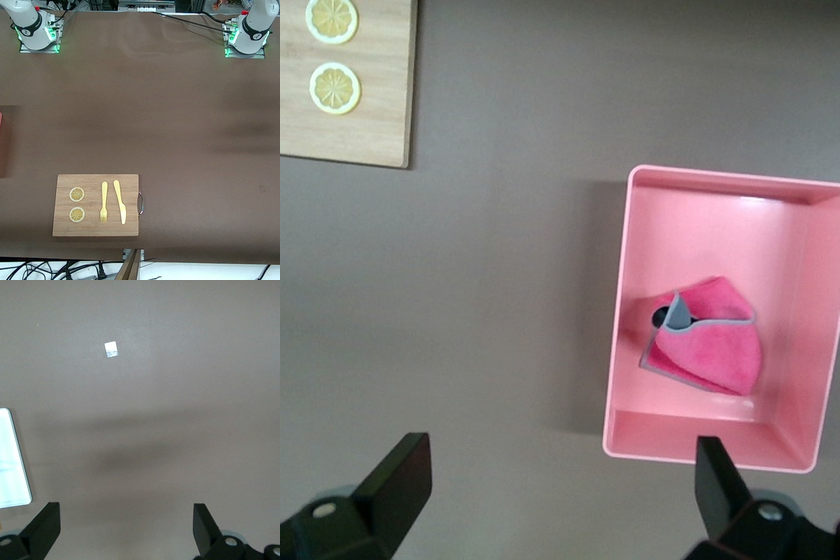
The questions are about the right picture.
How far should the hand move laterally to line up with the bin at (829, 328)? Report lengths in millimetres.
The sideways correction needed to align the end effector with the bin at (829, 328) is 271 mm right.
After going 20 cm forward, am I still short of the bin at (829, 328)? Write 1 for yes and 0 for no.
1
